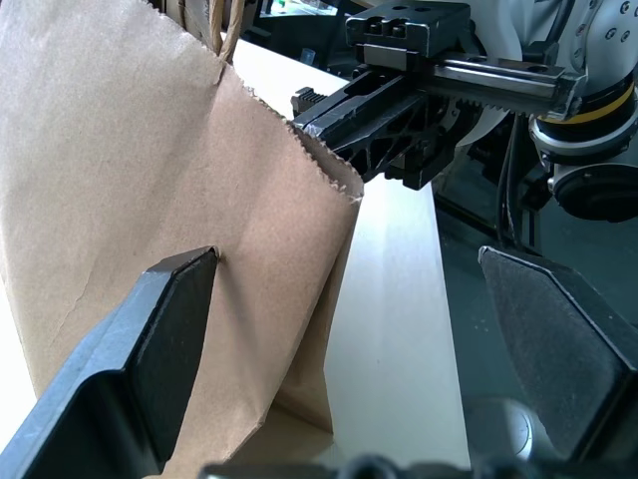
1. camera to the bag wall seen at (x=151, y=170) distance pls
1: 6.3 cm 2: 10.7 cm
2
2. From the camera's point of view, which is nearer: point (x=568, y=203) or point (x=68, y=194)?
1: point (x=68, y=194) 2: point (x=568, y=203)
1
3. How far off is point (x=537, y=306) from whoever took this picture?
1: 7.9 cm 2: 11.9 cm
1
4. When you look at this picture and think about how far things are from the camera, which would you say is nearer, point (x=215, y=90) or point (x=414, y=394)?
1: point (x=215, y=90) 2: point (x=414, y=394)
1
